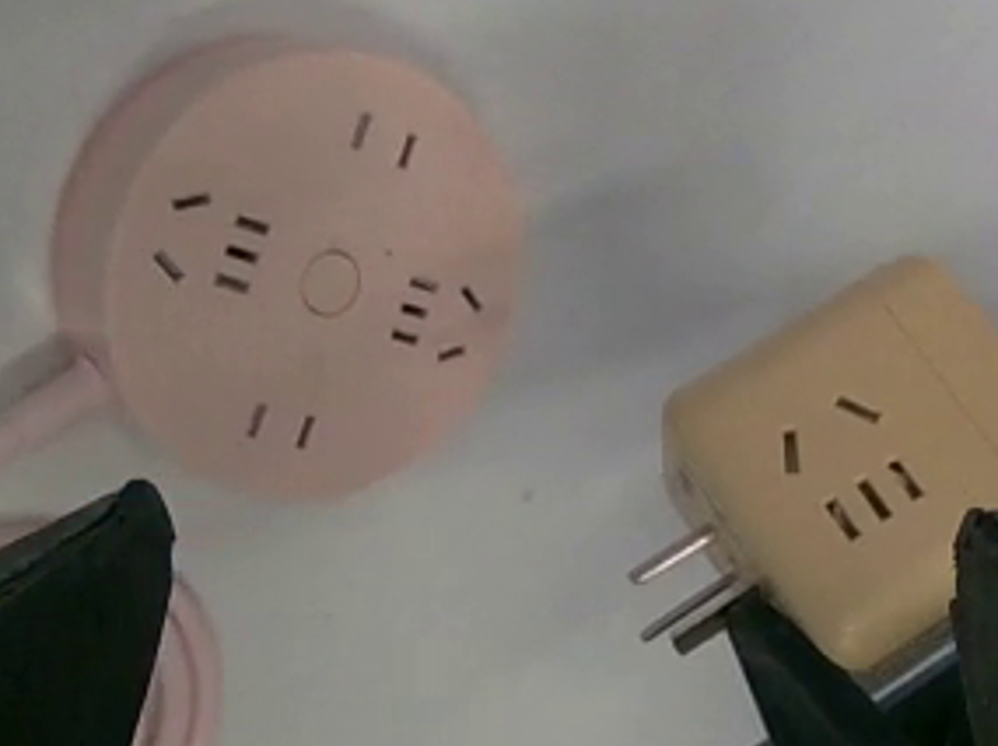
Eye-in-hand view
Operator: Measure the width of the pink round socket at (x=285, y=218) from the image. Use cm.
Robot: 10.3cm.
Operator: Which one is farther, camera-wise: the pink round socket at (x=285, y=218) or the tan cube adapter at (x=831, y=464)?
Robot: The pink round socket.
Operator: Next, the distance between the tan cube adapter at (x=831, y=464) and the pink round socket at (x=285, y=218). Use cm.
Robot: 12.8cm.
